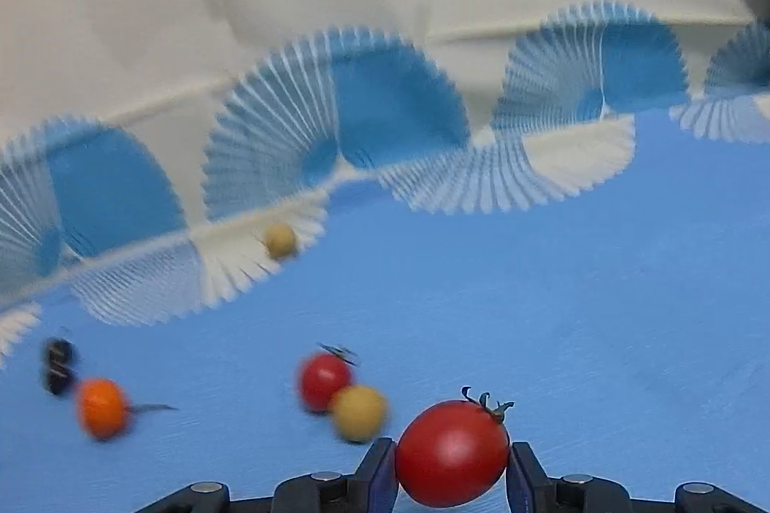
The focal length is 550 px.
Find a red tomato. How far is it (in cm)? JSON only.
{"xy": [452, 454], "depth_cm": 13.4}
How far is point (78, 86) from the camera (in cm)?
39.9
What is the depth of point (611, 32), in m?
0.53
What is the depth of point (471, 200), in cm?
44.8
